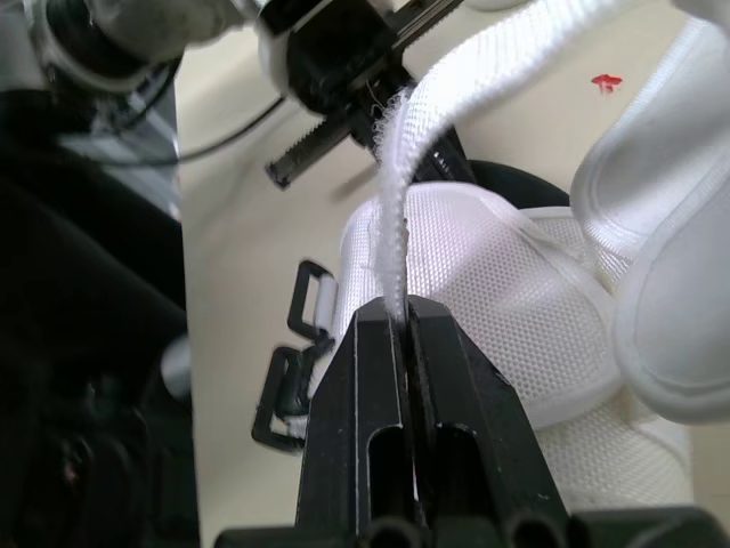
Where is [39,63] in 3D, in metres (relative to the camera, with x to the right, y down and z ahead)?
(-0.190, -0.127, 0.256)

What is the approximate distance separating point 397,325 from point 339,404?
2.3cm

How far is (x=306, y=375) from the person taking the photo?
0.456ft

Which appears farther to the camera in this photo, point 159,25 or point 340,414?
point 159,25

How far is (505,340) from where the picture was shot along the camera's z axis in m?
0.11

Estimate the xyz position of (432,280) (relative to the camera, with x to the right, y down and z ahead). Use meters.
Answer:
(0.019, 0.000, 0.126)

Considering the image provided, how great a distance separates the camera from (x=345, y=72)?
17.1 cm

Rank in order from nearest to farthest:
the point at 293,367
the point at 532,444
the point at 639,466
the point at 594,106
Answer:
the point at 532,444 < the point at 639,466 < the point at 293,367 < the point at 594,106

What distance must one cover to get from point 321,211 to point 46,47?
17.8 centimetres

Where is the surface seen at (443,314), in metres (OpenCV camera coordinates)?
(0.015, 0.007, 0.085)

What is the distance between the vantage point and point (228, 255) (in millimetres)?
271

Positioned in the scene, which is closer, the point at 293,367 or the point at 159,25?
the point at 293,367

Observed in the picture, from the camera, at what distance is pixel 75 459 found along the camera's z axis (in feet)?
0.89

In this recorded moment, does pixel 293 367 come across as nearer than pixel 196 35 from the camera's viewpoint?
Yes

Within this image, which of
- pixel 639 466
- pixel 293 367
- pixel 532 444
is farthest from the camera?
pixel 293 367

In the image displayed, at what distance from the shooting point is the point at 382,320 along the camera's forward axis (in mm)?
81

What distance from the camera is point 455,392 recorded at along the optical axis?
66mm

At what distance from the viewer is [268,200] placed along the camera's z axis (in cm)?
27.9

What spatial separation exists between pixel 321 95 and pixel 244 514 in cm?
17.4

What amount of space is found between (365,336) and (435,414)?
18mm

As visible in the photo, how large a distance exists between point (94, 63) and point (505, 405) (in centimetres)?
28.6

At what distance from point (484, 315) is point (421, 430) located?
0.06 meters

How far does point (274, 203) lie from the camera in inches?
10.82
